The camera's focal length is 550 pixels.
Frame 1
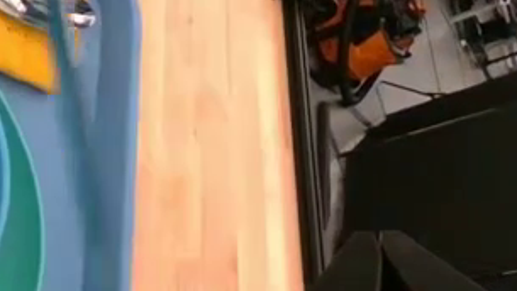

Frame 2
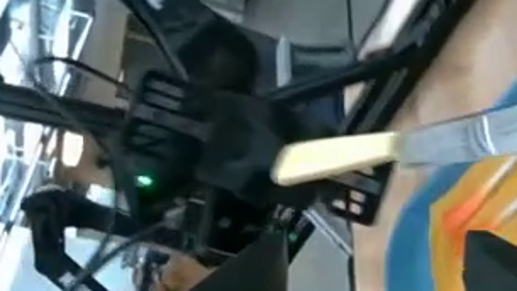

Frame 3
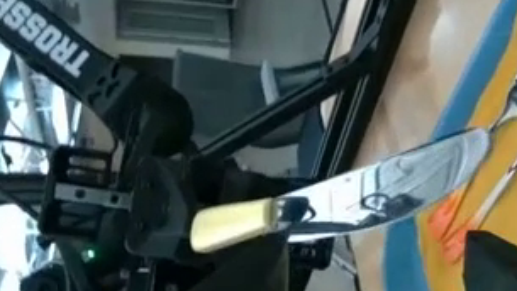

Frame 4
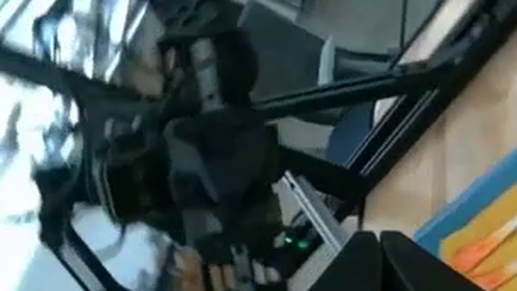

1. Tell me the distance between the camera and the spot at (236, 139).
Relative to the camera, the spot at (236, 139) sits at a depth of 0.3 m.
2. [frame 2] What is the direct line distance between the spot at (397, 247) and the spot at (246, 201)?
The distance separating the spot at (397, 247) and the spot at (246, 201) is roughly 0.2 m.
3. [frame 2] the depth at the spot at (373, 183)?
The spot at (373, 183) lies at roughly 0.4 m from the camera.
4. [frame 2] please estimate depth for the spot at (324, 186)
The spot at (324, 186) sits 0.4 m from the camera.
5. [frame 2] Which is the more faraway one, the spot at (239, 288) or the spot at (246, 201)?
Out of the spot at (239, 288) and the spot at (246, 201), the one further from the camera is the spot at (246, 201).
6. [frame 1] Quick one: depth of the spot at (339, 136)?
The z-distance from the camera to the spot at (339, 136) is 3.0 m.
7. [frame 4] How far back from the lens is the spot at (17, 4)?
From the lens, the spot at (17, 4) is about 3.6 m away.
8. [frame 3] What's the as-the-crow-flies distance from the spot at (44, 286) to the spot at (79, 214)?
The actual distance between the spot at (44, 286) and the spot at (79, 214) is close to 0.5 m.
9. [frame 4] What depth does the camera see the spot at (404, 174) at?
The camera is separated from the spot at (404, 174) by 0.6 m.
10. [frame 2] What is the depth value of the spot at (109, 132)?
Looking through the camera, the spot at (109, 132) is about 0.7 m away.
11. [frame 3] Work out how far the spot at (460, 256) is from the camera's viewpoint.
The distance from the camera to the spot at (460, 256) is 0.4 m.
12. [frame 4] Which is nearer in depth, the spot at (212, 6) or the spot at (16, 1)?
Of the spot at (212, 6) and the spot at (16, 1), the one in front from the camera's view is the spot at (212, 6).
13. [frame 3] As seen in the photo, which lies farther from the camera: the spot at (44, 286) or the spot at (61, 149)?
Between the spot at (44, 286) and the spot at (61, 149), the greater distance from the camera belongs to the spot at (44, 286).
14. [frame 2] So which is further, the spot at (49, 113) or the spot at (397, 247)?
Comparing how far the spot at (49, 113) and the spot at (397, 247) are from the camera, the farther is the spot at (49, 113).
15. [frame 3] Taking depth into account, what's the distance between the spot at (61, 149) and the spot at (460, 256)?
Taking depth into account, the spot at (61, 149) and the spot at (460, 256) are 0.3 m apart.
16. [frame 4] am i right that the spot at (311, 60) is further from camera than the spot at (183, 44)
yes
